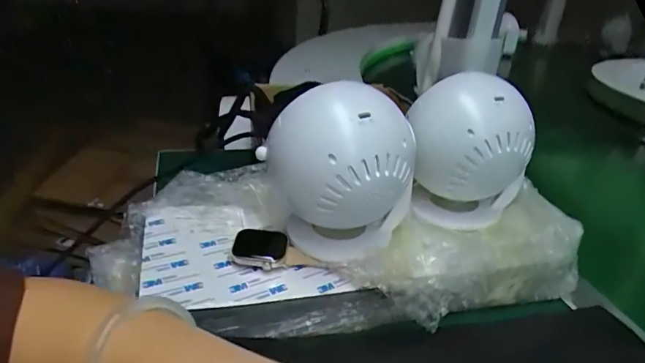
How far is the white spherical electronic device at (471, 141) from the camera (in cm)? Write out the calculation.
Endpoints: (473, 71), (473, 230)
Physical size ≈ 13.2 cm
Size in pixels = 230 - 71 = 159 px
Focal length ≈ 450 px
Distance from the camera = focal length × physical size / size in pixels = 450 × 13.2 / 159 = 37.4 cm
